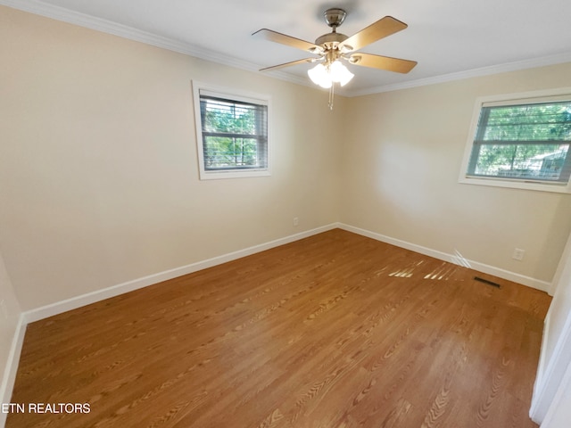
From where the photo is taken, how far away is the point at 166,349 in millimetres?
1717

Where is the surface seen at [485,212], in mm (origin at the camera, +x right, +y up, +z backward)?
(2386, 16, -2822)

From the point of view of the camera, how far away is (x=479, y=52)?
2.20 meters

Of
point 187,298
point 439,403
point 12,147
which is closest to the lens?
point 439,403

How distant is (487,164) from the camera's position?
110 inches

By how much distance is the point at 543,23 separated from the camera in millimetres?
1679

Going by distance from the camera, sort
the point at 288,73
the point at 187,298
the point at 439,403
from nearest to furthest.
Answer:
the point at 439,403 → the point at 187,298 → the point at 288,73

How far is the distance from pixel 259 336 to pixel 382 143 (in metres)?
3.19

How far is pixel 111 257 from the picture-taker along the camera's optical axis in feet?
7.32

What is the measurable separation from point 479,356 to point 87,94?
3.58 meters

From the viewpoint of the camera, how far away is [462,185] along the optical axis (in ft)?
9.69

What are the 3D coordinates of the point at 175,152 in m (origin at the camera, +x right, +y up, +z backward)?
(-1.12, 0.63, -2.40)

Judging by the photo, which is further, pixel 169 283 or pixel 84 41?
pixel 169 283

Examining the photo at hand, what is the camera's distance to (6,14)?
1559mm

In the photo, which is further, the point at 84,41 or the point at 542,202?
the point at 542,202

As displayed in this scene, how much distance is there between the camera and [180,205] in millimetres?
2557

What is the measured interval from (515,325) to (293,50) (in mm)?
3173

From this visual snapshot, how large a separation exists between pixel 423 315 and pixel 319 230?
223cm

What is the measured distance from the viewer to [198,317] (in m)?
2.05

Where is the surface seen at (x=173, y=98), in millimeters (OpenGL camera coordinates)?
(-1085, 1119, -2295)

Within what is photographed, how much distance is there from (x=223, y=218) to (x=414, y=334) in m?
2.27

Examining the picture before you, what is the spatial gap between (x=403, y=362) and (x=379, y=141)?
3008 mm
